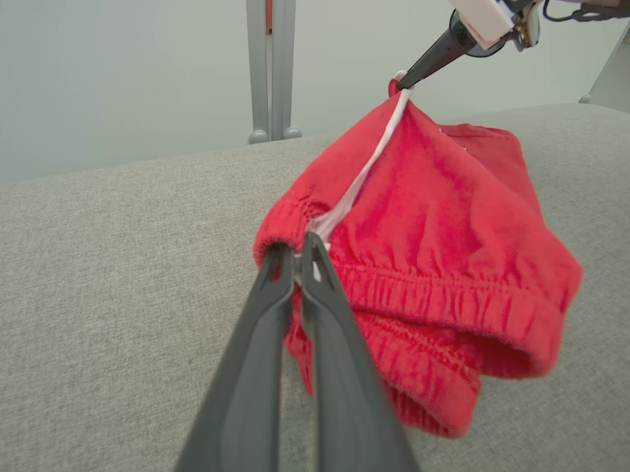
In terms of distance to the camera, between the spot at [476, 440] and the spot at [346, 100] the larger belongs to the spot at [346, 100].
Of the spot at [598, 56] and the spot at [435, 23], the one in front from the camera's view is the spot at [435, 23].
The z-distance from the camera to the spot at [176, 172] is 0.285 m.
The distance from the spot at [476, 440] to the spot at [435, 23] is 0.719 m.
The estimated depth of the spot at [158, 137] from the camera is 0.555 m.
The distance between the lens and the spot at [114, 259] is 0.193 m.
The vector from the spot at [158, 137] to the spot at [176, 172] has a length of 0.335 m.
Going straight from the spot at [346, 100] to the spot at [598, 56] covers 0.768 m.
